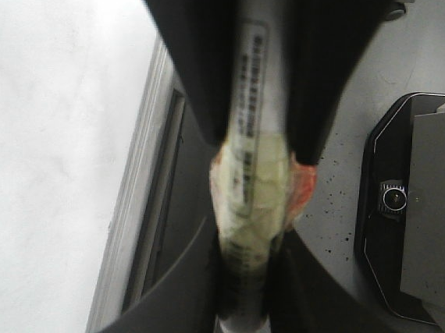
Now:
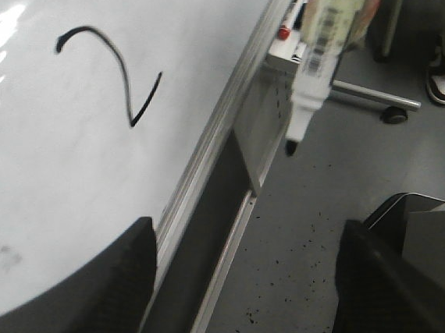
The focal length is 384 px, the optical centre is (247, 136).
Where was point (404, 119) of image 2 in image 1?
[403, 13]
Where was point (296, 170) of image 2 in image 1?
hidden
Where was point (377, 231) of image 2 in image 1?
[384, 139]
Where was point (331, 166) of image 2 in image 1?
hidden
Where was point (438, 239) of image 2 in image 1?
[442, 141]
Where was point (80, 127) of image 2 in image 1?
out of view
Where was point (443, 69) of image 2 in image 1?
out of view
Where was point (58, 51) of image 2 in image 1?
out of view
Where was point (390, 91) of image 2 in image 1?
out of view
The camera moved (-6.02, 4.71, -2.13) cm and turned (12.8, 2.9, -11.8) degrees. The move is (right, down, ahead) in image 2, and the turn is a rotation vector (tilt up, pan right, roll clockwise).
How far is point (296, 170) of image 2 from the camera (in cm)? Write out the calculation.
Match in image 1: hidden, so can't triangulate
Estimated depth ≈ 115.6 cm
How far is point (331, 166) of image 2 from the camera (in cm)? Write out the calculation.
Match in image 1: hidden, so can't triangulate
Estimated depth ≈ 114.9 cm
